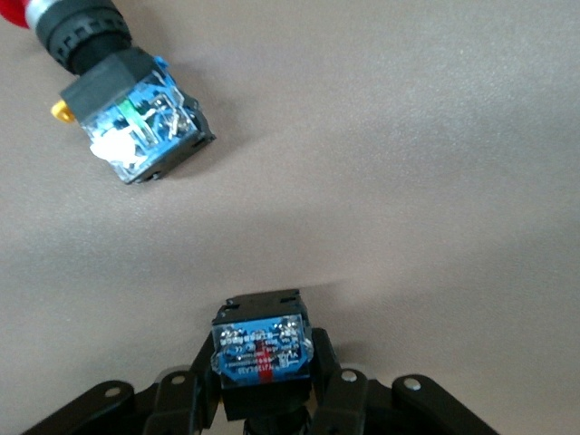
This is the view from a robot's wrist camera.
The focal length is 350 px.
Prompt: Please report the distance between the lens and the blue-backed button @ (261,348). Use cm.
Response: 12.5

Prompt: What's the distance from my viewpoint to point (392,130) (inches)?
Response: 5.7

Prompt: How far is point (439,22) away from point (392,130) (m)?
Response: 0.046

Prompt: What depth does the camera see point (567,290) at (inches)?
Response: 5.9

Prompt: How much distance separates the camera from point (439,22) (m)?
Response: 0.139

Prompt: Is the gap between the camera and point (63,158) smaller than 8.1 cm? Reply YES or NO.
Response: NO

